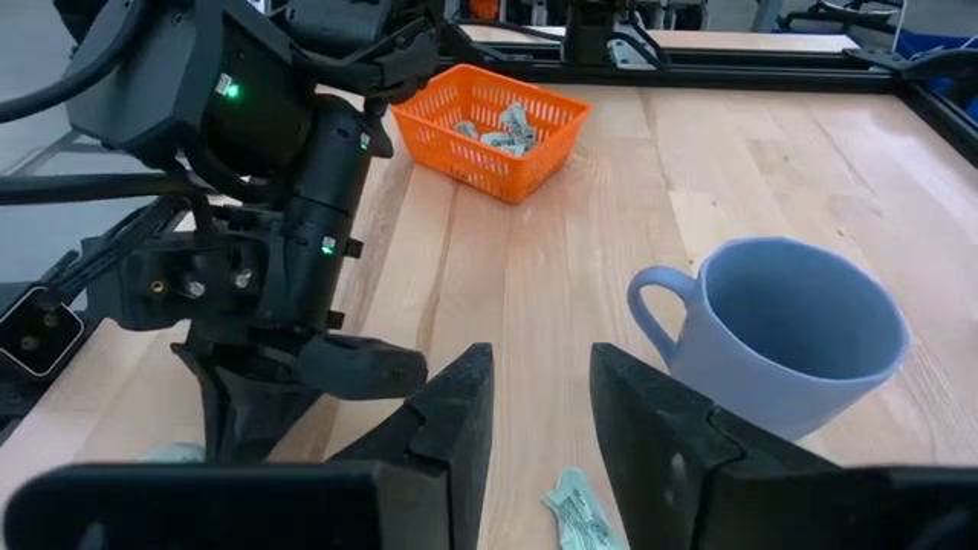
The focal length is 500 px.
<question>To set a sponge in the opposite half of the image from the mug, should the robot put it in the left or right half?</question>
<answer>left</answer>
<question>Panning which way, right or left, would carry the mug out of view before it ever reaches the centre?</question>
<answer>left</answer>
